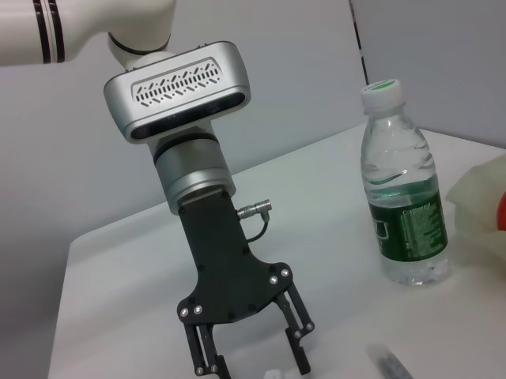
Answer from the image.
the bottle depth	39.3 cm
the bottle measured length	17.9 cm
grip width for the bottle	5.9 cm
